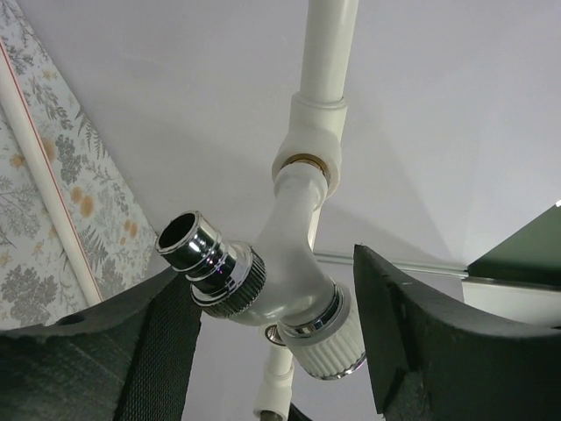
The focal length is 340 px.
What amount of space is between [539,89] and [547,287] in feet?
4.175

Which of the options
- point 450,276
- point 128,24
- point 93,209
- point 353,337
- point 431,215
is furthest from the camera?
point 450,276

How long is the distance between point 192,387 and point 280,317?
0.878 metres

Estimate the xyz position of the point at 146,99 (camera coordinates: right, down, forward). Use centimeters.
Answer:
(-22.9, -18.4, 56.2)

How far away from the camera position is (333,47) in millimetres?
172

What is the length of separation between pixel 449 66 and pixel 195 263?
49.5 centimetres

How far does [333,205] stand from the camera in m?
0.805

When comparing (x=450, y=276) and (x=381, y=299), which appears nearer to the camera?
(x=381, y=299)

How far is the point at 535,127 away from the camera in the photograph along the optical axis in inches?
21.42

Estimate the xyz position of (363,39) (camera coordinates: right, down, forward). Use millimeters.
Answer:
(100, -222, 442)

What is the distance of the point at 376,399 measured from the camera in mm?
114

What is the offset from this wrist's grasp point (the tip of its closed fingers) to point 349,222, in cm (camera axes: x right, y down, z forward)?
(16.2, 0.8, 71.7)

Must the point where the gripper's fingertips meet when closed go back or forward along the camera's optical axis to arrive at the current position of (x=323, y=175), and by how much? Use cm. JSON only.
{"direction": "forward", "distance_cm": 3.3}

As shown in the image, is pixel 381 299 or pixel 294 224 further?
pixel 294 224

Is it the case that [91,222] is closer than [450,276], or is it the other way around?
[91,222]

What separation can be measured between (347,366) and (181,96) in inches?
20.42

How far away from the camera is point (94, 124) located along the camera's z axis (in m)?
0.621

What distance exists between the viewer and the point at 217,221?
36.32 inches

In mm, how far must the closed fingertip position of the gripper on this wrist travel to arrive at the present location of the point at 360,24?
384

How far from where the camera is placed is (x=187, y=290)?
113 mm

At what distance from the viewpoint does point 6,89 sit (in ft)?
1.393

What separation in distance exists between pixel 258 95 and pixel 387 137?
233 mm

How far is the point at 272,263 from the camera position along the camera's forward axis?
4.90 inches

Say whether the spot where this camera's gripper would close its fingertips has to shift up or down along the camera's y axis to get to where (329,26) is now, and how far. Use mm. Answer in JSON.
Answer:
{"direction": "up", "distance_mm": 109}

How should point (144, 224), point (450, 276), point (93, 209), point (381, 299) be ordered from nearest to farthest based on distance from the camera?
point (381, 299), point (93, 209), point (144, 224), point (450, 276)

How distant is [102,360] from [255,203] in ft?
2.507

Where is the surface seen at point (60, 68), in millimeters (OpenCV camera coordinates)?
(-343, -217, 516)
